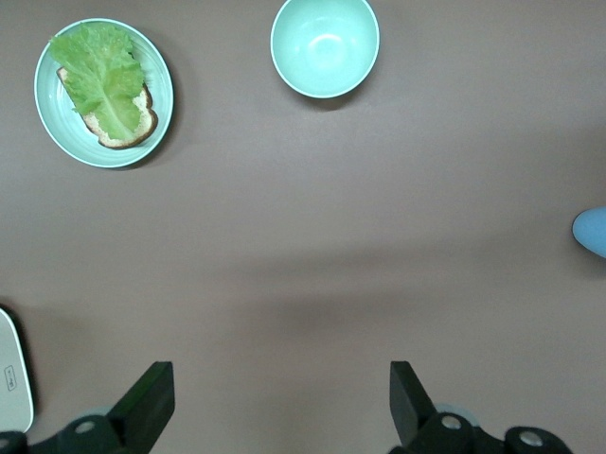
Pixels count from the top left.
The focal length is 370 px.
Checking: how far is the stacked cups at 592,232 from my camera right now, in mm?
467 mm.

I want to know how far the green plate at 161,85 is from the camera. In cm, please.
51.4 cm.

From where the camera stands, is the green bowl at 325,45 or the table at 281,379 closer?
The green bowl.

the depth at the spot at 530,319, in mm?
536 mm.

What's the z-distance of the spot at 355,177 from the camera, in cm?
52.2 cm.

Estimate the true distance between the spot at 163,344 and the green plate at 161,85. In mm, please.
393 mm.

